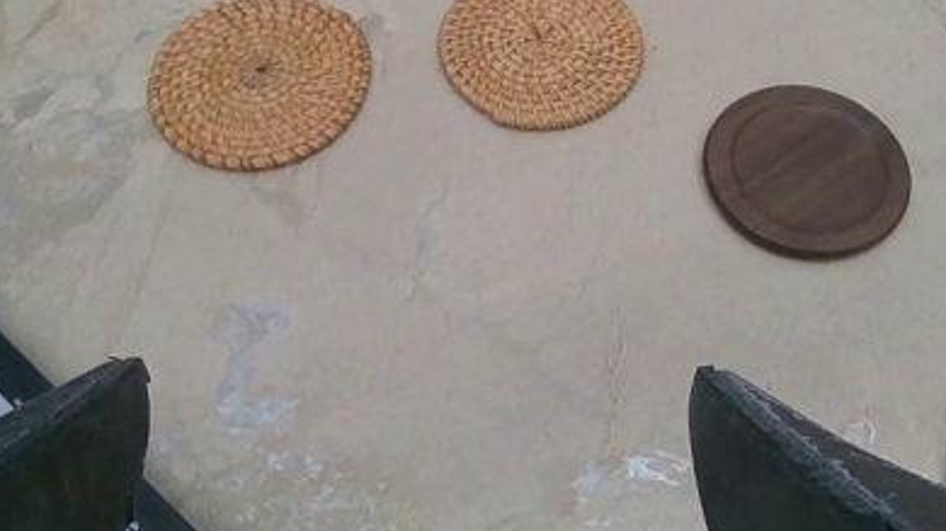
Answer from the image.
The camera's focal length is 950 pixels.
The dark brown coaster at column 806, row 173 width?
A) 14.2 cm B) 22.4 cm C) 9.0 cm
C
